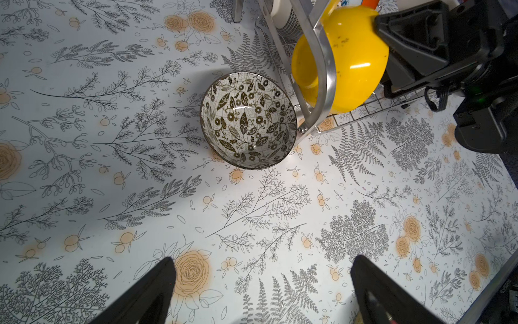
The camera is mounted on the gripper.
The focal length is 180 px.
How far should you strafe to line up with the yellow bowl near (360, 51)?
Estimate: 3.7 inches to the right.
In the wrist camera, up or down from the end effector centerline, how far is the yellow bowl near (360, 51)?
Nudge it 3.8 inches up.
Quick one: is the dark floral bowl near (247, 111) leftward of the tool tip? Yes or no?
Yes
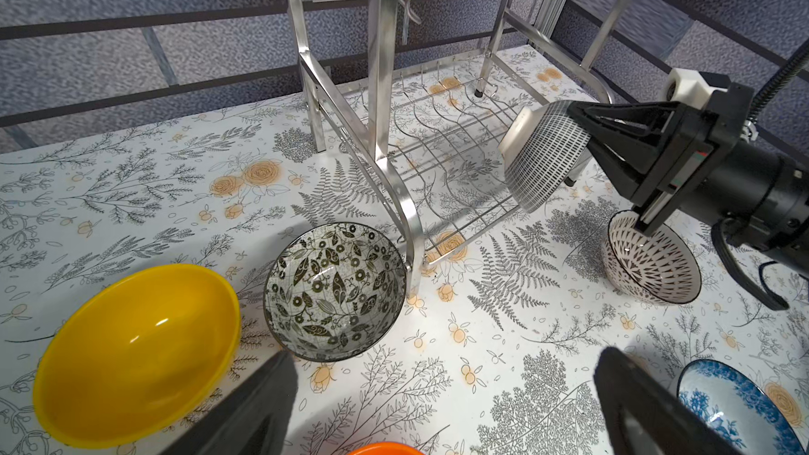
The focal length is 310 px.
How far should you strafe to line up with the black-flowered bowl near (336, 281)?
Estimate: 4.3 inches to the left.
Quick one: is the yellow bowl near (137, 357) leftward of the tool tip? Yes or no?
Yes
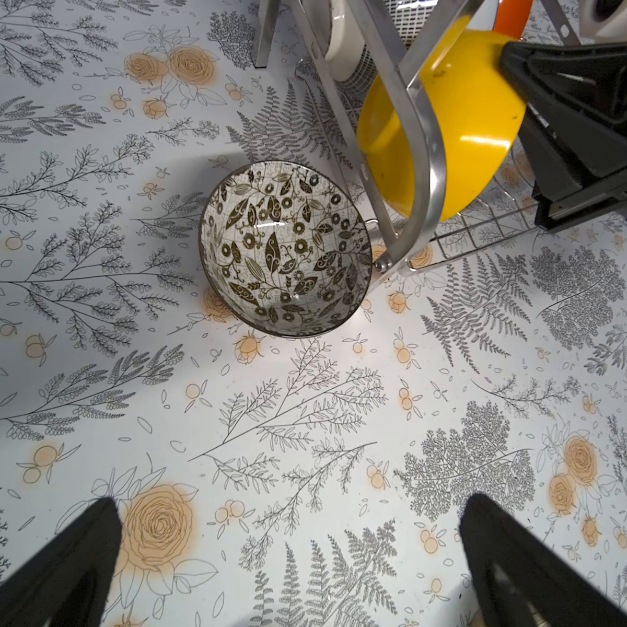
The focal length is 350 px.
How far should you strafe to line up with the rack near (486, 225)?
Estimate: 8.3 inches to the right.
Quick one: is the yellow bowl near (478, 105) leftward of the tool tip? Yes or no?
No
